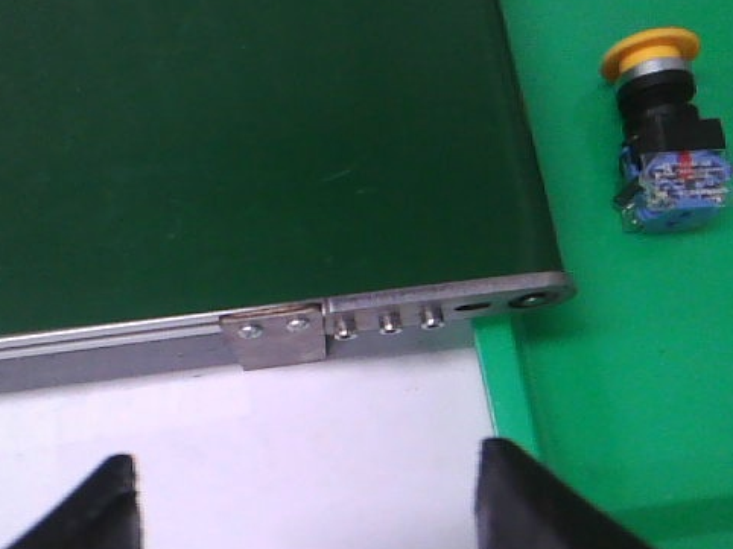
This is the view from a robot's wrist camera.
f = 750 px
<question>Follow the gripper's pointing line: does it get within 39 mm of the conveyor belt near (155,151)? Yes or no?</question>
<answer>no</answer>
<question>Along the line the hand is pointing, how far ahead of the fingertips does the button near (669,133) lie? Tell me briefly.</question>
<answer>198 mm more.</answer>
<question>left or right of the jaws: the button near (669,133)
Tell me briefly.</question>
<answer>Going by the photo, right.</answer>
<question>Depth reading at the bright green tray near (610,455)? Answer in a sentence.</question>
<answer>The depth is 287 mm.</answer>
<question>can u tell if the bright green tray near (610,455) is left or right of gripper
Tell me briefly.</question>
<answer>Right, no doubt.</answer>
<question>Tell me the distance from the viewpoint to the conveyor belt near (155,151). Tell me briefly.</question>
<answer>252 mm, roughly.</answer>
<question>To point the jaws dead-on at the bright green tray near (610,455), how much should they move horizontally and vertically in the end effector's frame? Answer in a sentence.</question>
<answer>Go 114 mm to the right and 86 mm down.</answer>
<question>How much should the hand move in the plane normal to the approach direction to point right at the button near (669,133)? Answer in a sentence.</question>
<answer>The in-plane displacement from the gripper axis to the button near (669,133) amounts to 138 mm to the right and 29 mm up.</answer>
